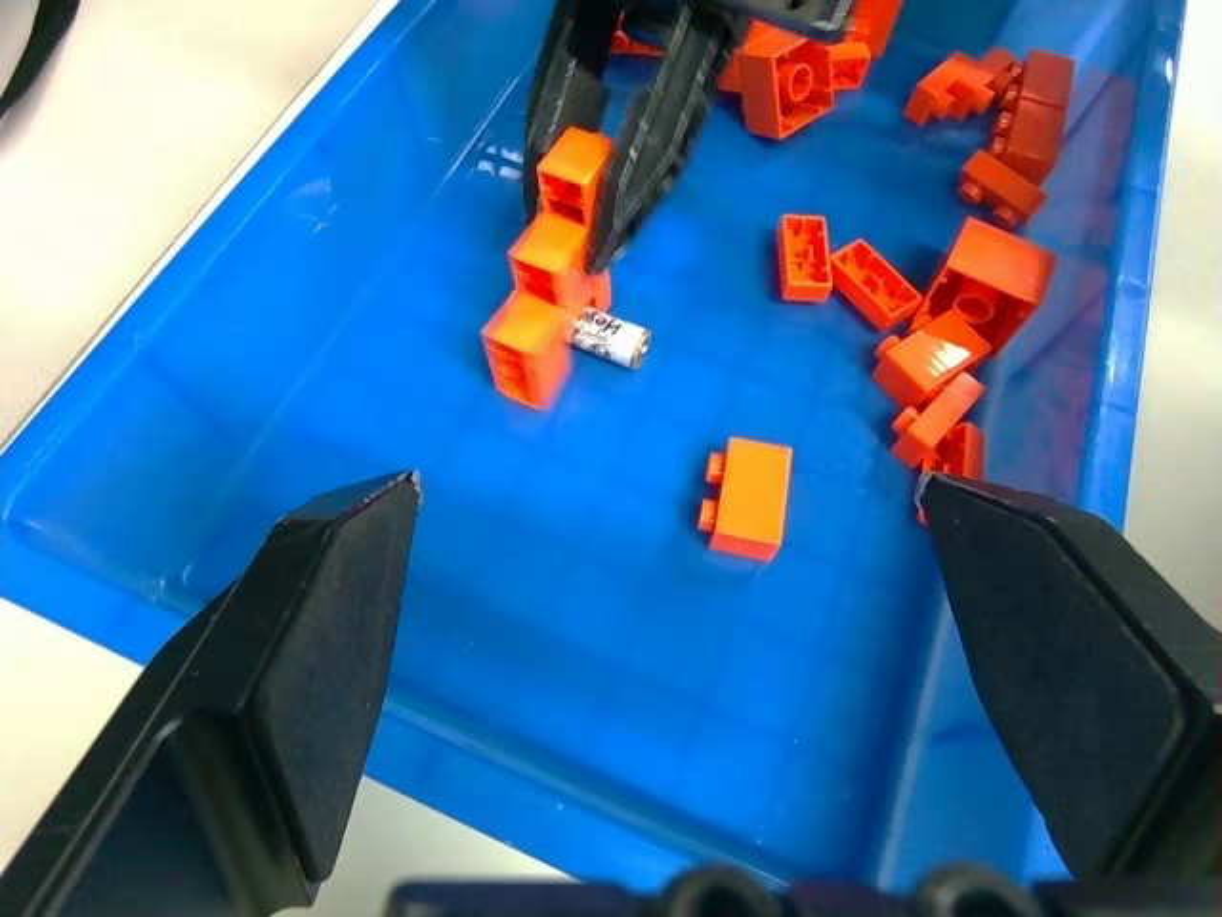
Operator: From the camera, how far is the battery near (x=611, y=337)?
Robot: approx. 23cm
